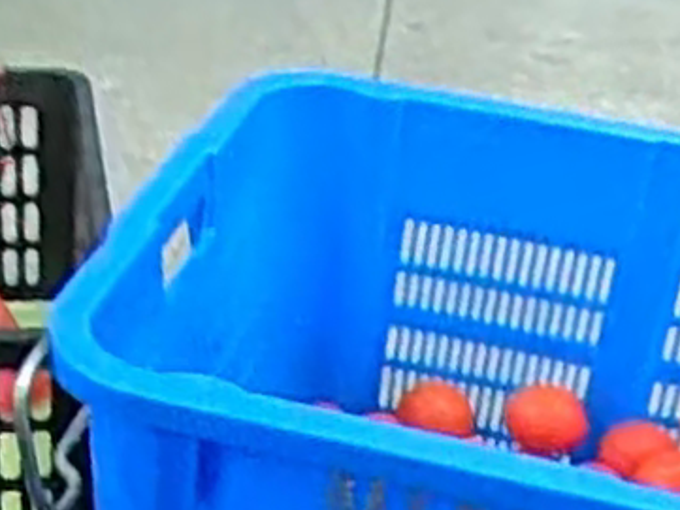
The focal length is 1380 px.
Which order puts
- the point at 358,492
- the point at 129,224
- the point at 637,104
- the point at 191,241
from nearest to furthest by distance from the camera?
the point at 358,492 < the point at 129,224 < the point at 191,241 < the point at 637,104

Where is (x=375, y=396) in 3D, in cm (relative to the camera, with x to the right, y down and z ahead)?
(3.2, 12.4, 121.5)

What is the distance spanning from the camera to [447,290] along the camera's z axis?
46.00 inches

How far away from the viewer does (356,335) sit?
118.5 centimetres

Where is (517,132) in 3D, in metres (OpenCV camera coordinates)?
(0.139, -0.096, 1.093)

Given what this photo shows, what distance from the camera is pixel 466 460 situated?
0.689 m

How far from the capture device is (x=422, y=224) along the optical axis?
1142mm

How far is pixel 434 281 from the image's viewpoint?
116.5cm

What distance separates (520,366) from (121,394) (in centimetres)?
52.9

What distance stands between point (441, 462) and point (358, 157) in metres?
0.442

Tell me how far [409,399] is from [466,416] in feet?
0.171

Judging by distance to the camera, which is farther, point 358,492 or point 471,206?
point 471,206

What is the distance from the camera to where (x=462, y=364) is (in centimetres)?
119.6

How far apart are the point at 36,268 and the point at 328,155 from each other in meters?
0.534

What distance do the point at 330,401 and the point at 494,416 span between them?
14.3 centimetres

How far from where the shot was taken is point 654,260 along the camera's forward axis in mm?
1117

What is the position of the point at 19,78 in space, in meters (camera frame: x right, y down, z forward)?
(-0.319, -0.176, 1.376)

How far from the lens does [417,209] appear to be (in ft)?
3.717

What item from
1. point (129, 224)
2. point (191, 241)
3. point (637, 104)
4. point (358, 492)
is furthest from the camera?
point (637, 104)

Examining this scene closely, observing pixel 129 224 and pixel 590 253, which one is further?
pixel 590 253

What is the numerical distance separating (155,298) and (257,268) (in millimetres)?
97

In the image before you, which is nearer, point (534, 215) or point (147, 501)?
point (147, 501)

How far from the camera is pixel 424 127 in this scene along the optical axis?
1096 mm
